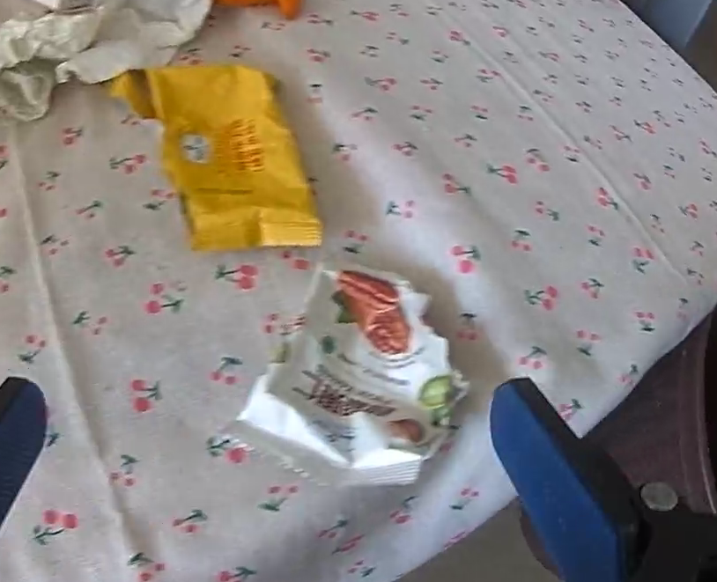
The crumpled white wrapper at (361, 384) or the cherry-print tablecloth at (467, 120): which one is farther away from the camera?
the cherry-print tablecloth
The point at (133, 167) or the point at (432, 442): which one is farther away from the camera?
the point at (133, 167)
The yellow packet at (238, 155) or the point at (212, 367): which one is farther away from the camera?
the yellow packet at (238, 155)
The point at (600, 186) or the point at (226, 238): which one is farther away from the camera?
the point at (600, 186)
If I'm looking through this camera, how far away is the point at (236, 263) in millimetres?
232mm
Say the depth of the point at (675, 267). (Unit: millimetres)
265mm
